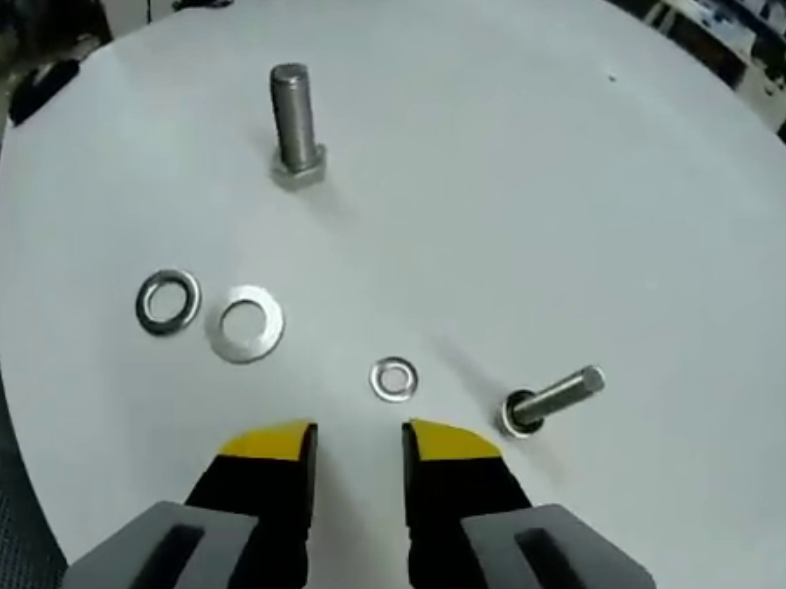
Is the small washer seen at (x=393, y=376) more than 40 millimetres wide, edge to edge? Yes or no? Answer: No
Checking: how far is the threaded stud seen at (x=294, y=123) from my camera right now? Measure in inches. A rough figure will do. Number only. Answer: 7
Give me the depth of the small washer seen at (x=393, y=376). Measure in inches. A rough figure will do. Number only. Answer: 6
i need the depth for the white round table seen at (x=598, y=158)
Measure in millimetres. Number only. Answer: 224
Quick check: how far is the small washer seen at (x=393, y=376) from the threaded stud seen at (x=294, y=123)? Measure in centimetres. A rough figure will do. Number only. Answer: 13
